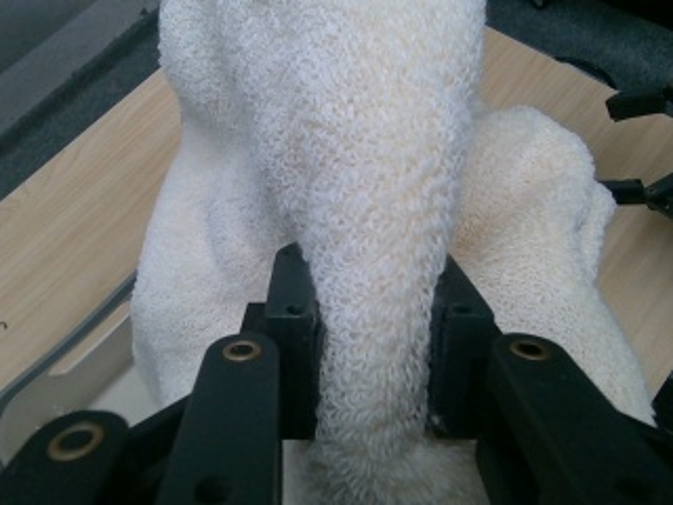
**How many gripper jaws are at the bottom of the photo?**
Two jaws.

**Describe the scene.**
A black gripper is closed around a fluffy white towel above a light wood-grain table. Part of a clear container is visible at the lower left, and other black mechanical parts show at the right edge. Dark grey carpet can be seen in the background.

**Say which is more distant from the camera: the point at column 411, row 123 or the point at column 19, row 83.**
point at column 19, row 83

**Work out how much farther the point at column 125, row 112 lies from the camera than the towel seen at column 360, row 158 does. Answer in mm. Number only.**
434

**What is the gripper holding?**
A white towel.

